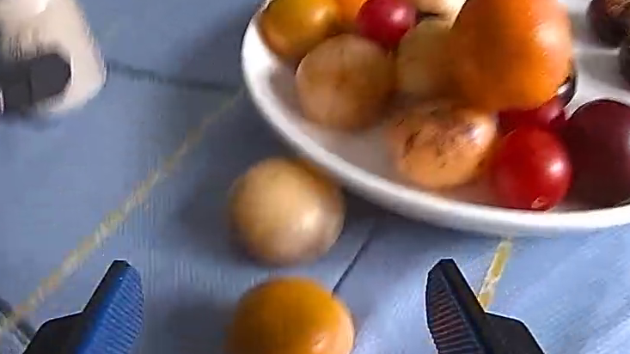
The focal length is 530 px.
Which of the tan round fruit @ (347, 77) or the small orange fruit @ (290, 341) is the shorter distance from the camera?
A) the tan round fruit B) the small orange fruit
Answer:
B
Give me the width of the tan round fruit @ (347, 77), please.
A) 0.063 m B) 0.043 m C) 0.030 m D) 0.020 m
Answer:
B
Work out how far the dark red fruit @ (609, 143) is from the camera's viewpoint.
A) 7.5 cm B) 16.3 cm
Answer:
B
